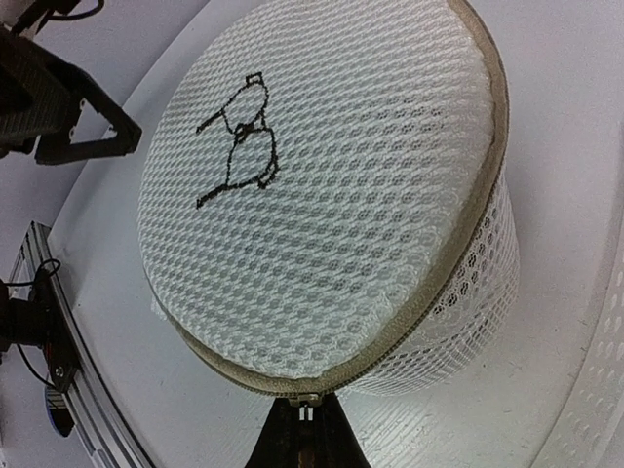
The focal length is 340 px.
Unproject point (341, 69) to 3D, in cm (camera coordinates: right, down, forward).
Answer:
(1.2, -5.4, 9.9)

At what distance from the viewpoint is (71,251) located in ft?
1.366

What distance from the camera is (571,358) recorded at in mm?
157

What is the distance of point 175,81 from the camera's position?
0.409 meters

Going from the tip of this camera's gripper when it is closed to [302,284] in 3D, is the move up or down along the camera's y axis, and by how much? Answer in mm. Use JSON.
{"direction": "up", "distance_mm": 39}

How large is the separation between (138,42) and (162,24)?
4.8 cm

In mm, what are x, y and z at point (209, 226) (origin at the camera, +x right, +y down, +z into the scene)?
(-33, -3, 112)

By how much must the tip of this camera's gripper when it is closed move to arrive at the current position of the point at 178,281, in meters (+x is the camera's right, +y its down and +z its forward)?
(-0.045, -0.035, 0.018)

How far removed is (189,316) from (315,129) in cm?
7.1

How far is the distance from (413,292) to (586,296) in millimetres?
188

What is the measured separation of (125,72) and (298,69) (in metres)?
0.485

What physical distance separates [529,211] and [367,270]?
18.4 cm

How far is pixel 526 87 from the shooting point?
212mm

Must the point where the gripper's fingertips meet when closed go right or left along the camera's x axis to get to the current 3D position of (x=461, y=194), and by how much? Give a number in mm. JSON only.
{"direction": "right", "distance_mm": 34}

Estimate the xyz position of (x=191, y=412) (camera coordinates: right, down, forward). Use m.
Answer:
(-0.102, 0.160, 0.261)

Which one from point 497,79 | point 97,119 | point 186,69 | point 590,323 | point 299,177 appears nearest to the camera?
point 497,79

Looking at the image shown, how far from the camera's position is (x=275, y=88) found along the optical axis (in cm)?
11.5

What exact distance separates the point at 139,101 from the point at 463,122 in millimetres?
499

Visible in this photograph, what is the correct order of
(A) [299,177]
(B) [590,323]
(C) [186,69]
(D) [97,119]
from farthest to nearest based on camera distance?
1. (D) [97,119]
2. (C) [186,69]
3. (B) [590,323]
4. (A) [299,177]

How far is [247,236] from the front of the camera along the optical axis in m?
0.100

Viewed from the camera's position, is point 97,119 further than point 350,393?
Yes

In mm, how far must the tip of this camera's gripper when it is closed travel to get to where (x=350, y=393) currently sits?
137

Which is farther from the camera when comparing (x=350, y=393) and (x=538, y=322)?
(x=350, y=393)

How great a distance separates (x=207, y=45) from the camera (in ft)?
1.328

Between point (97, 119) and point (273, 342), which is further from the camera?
point (97, 119)

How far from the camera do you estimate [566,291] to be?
17.0cm

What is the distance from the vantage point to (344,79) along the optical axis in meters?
0.098
